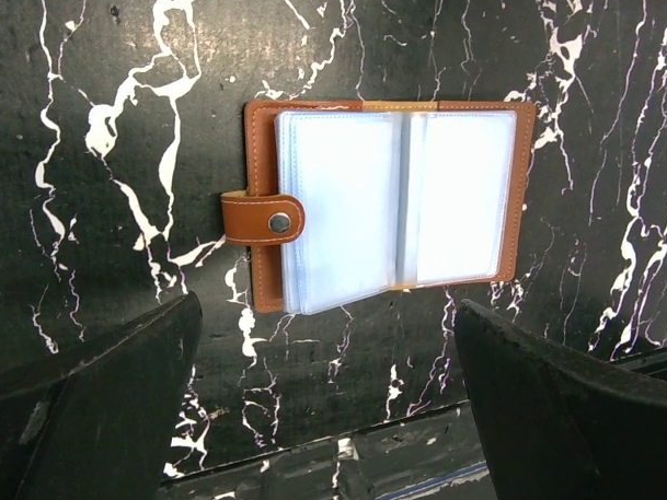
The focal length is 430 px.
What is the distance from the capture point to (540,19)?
0.792 ft

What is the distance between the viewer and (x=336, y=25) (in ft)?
0.645

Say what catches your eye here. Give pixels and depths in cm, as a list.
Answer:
- brown bifold card holder [262,139]: 19.0 cm
- dull metal stud [279,222]: 18.3 cm

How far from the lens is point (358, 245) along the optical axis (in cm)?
21.6

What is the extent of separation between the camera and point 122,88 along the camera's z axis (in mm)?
170

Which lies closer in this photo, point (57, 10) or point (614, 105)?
point (57, 10)

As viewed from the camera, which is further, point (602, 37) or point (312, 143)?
point (602, 37)

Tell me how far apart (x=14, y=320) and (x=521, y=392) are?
0.195 meters

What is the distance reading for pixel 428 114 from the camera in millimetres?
215

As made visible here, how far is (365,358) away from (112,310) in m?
0.144

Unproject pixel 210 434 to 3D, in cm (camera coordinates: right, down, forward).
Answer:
(-6.8, 10.2, 23.4)

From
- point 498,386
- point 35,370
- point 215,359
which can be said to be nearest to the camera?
point 35,370

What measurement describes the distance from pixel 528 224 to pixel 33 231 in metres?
0.277

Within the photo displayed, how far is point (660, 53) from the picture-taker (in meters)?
0.290

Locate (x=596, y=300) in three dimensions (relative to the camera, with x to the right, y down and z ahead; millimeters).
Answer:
(212, 41, 344)

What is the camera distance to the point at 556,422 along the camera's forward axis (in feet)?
0.267

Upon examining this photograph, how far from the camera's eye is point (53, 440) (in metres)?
0.071

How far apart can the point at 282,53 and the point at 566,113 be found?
0.189 metres
